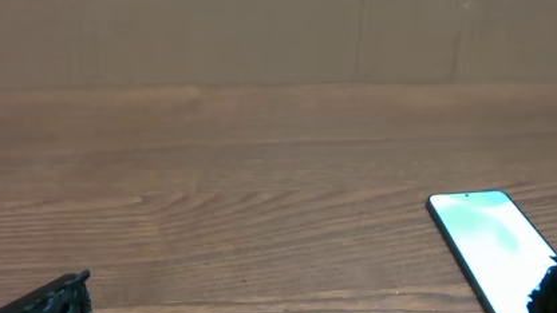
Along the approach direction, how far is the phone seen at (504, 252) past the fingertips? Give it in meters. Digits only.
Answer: 0.190
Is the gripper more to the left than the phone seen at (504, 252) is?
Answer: Yes
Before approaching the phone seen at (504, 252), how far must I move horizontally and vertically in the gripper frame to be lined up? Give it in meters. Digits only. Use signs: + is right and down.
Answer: 0.155, 0.147
